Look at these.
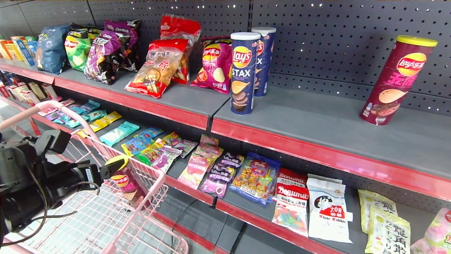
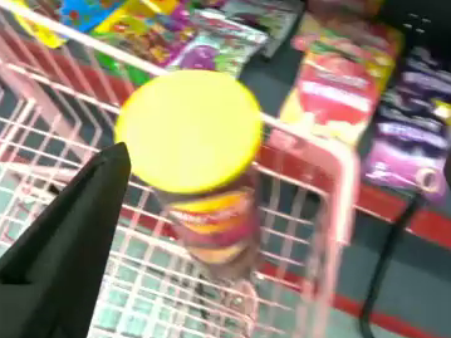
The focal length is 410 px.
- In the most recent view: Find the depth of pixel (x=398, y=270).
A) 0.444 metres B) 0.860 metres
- B
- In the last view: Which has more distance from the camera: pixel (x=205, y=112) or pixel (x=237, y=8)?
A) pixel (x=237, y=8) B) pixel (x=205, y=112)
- A
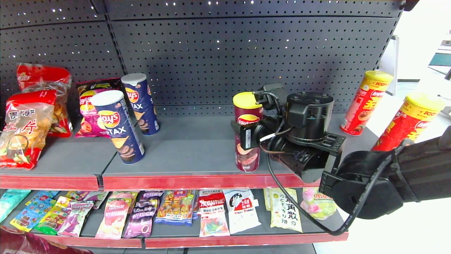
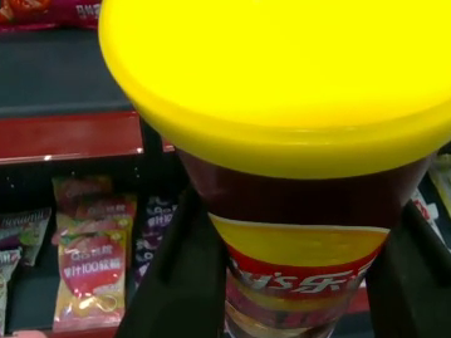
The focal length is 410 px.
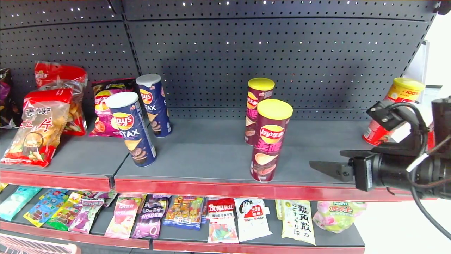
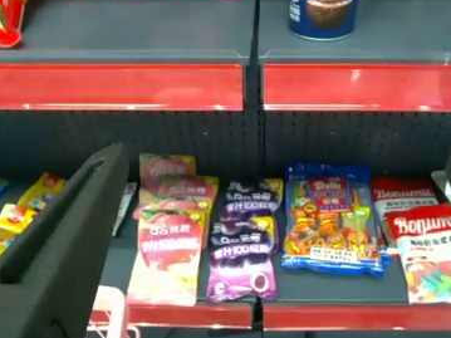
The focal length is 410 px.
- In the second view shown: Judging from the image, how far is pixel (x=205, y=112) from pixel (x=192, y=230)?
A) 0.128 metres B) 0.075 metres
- B
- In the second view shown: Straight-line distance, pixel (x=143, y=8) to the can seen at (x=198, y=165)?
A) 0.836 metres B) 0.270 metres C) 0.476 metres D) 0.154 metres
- C
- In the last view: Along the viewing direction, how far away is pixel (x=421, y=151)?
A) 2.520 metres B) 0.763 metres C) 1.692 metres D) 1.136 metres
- B
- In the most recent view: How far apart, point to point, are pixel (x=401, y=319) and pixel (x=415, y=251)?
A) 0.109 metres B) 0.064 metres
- A
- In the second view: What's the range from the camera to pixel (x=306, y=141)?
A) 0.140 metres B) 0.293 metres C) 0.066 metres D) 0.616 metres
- B
